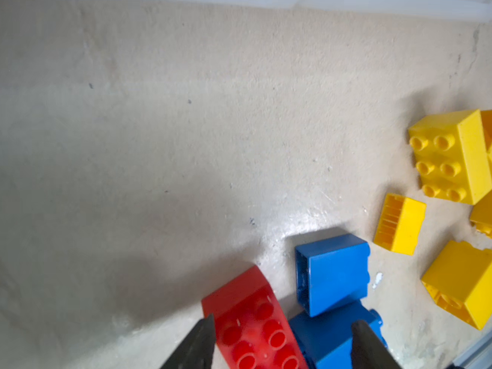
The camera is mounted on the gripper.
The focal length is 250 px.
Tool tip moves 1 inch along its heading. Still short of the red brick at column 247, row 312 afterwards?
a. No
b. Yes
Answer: a
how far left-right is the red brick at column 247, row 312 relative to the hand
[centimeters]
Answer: left: 1.4 centimeters
